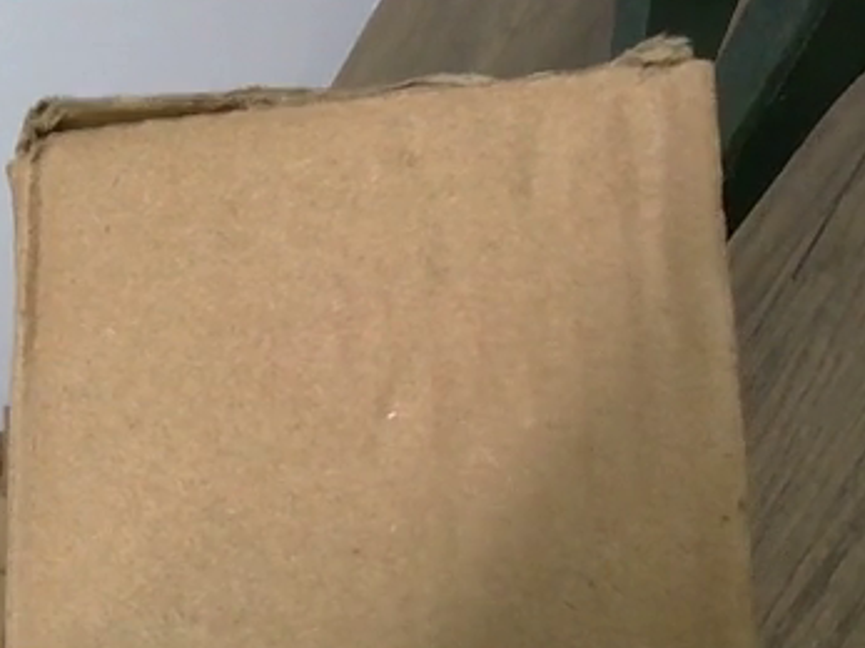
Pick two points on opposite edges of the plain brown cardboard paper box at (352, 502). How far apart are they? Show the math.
Actual size ≈ 6.1 cm
Endpoints: (11, 502), (741, 502)
Size in the image = 741 − 11 = 730 px
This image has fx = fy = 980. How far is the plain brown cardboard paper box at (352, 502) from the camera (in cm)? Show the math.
Distance from the camera = focal length × actual size / size in the image = 980 × 6.1 / 730 = 8.2 cm
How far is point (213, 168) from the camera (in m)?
0.086
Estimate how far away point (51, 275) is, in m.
0.086
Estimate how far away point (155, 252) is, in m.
0.085
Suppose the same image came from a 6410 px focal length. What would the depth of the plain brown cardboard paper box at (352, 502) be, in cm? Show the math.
Distance from the camera = focal length × actual size / size in the image = 6410 × 6.1 / 730 = 53.6 cm
